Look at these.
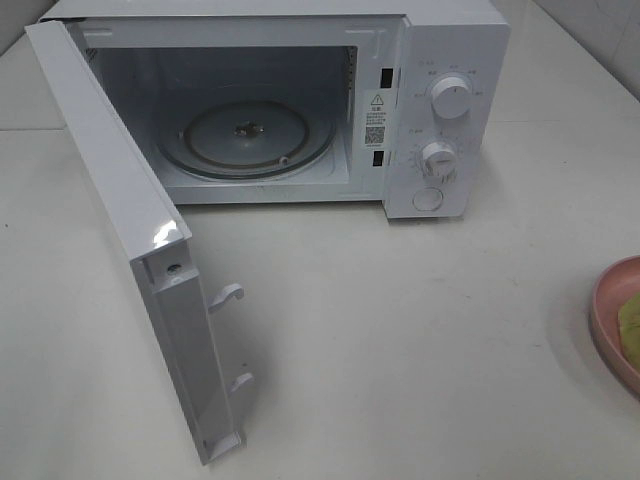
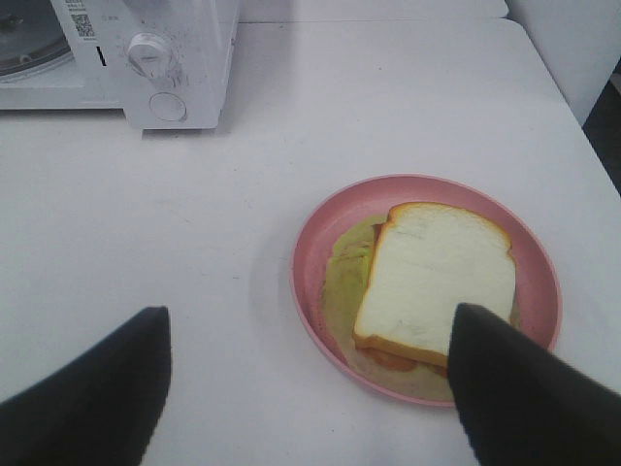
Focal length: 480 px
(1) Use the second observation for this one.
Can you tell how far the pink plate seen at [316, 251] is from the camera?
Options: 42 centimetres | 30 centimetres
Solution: 42 centimetres
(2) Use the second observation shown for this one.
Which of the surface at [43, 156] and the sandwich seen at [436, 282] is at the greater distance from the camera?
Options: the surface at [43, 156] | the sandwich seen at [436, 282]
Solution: the surface at [43, 156]
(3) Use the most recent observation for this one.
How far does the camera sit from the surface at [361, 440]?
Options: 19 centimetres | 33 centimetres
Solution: 33 centimetres
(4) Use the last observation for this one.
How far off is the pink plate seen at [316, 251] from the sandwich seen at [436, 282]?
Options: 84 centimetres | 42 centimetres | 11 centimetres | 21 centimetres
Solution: 11 centimetres
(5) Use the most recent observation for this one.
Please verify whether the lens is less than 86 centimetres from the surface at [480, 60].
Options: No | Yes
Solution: Yes
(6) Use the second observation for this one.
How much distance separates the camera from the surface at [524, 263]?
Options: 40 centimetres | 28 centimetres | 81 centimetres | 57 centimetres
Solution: 40 centimetres
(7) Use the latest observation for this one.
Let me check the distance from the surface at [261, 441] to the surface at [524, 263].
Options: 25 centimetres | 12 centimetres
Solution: 25 centimetres
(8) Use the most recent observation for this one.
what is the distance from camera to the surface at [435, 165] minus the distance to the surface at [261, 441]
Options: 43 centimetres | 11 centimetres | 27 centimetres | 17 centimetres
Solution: 17 centimetres
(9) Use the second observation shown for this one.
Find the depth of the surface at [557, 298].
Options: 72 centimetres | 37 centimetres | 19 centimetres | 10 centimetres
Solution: 37 centimetres
